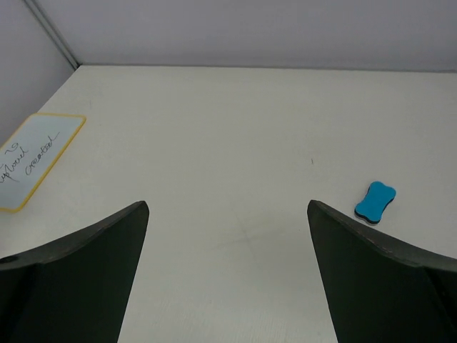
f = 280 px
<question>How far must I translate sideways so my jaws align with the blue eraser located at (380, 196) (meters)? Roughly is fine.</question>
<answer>Right by 0.25 meters.</answer>
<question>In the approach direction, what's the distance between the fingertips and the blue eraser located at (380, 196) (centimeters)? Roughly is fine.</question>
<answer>Approximately 18 centimeters.</answer>
